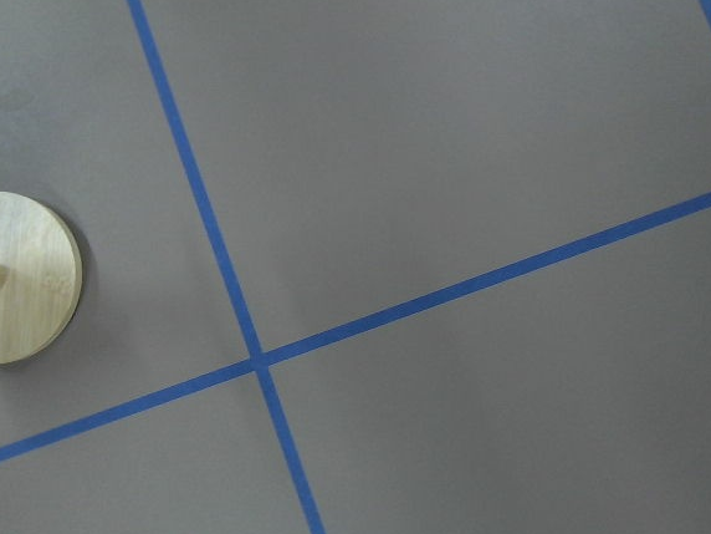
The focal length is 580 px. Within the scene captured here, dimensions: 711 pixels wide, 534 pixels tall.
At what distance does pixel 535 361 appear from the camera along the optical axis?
16.06 inches

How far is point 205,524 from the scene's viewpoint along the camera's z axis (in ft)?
1.357

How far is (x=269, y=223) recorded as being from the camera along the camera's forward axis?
16.82 inches

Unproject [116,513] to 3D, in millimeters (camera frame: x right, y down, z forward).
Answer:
(-173, 178, 419)

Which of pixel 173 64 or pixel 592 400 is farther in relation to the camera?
pixel 173 64

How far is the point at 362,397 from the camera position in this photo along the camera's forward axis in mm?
414

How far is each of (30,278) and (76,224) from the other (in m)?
0.050

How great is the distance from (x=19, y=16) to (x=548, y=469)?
1.708 feet

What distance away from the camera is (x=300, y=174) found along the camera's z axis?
0.428 meters

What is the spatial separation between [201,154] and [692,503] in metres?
0.430

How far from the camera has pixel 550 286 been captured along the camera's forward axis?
1.348 ft

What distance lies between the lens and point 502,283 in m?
0.413

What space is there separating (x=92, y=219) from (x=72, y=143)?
2.37 inches

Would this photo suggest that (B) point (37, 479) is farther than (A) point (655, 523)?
Yes

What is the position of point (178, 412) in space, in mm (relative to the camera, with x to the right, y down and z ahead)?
(-128, 106, 421)

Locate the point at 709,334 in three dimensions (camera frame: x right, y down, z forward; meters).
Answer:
(0.250, 0.047, 0.401)

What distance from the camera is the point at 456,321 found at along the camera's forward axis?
41.3cm

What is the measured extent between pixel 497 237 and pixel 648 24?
0.192 m

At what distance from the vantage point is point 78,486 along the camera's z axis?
42.2cm

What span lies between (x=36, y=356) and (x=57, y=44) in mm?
237
